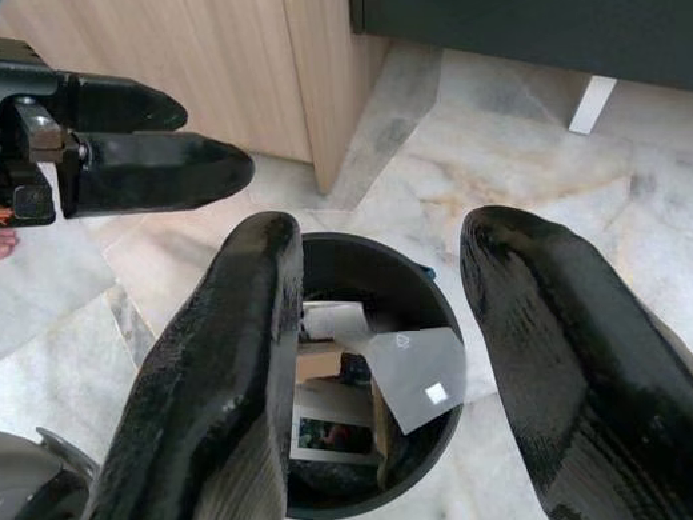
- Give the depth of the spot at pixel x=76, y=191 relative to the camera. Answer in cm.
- 16.0 centimeters
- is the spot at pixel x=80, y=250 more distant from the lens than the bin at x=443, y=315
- Yes
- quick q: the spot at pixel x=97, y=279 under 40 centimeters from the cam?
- No
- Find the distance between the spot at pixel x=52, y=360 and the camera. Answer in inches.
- 30.4 inches
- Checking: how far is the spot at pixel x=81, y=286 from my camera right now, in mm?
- 809 millimeters
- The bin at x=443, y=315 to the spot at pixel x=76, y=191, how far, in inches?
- 17.7 inches
